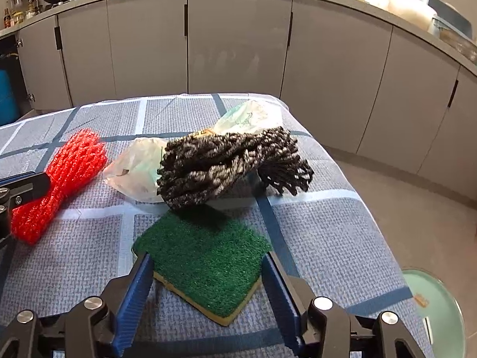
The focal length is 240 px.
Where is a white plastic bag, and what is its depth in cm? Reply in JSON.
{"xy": [133, 175], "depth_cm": 17.2}
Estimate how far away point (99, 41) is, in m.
0.980
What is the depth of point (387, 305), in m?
0.117
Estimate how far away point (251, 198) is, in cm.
19.1
